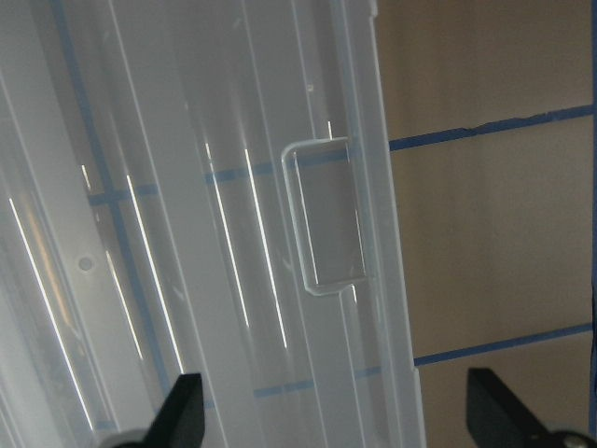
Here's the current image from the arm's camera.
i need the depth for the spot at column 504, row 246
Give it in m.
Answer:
Around 0.453 metres.
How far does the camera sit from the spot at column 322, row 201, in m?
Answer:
Maybe 0.426 metres.
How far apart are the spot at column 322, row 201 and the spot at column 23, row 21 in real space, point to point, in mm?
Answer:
approx 303 millimetres
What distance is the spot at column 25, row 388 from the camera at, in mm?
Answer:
Somewhere near 416 millimetres.
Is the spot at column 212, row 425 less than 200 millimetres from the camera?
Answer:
No.
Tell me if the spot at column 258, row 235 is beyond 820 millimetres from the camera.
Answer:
No.
